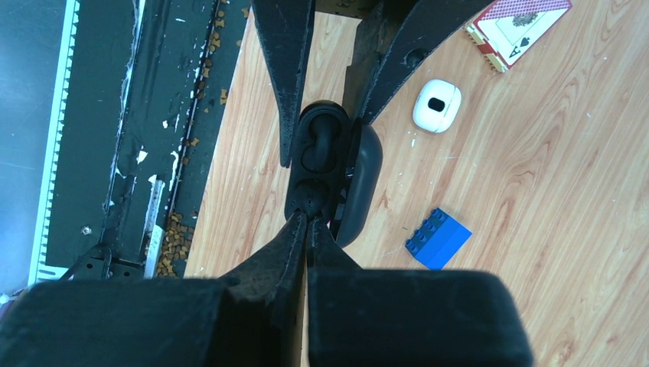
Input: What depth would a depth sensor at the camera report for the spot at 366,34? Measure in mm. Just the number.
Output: 148
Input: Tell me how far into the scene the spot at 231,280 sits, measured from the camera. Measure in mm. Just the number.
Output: 78
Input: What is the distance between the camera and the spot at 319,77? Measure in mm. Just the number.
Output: 350
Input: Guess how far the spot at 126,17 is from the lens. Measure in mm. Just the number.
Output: 314
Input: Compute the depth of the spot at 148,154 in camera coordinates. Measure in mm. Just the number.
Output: 352
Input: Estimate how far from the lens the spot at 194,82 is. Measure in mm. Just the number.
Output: 338
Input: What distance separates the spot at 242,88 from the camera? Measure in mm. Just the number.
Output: 344
